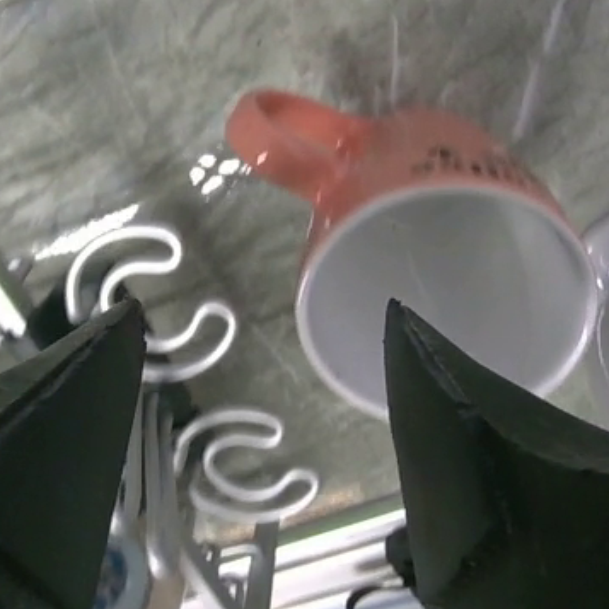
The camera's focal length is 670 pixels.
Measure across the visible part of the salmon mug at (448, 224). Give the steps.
True span ≈ 5.8 cm
Edges: (300, 279), (546, 189)
Span in the image = √((546 − 300)² + (279 − 189)²) = 262 px
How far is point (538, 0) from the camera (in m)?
0.202
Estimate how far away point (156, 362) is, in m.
0.279
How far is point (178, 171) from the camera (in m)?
0.239
